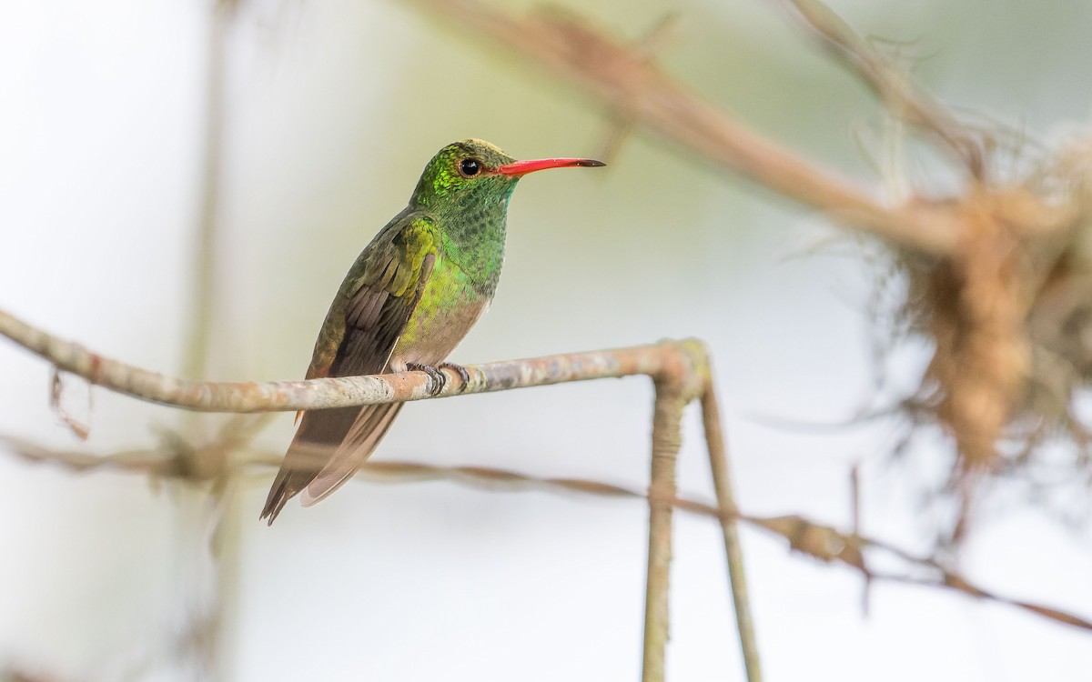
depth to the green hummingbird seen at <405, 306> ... 27.3 cm.
